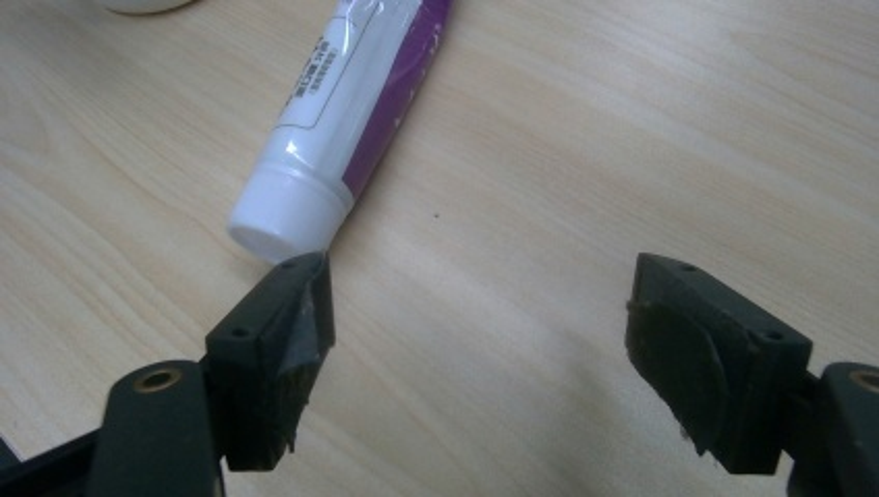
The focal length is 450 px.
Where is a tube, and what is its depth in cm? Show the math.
Position in the image: (363, 71)
Opposite edges: (292, 95), (385, 144)
Apparent size = √((385 − 292)² + (144 − 95)²) = 105 px
Actual size ≈ 3.1 cm
Depth = focal length × actual size ÷ apparent size = 450 × 3.1 ÷ 105 = 13.3 cm
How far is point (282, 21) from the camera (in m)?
0.189
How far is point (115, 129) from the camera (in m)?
0.168
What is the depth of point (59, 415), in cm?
12.6
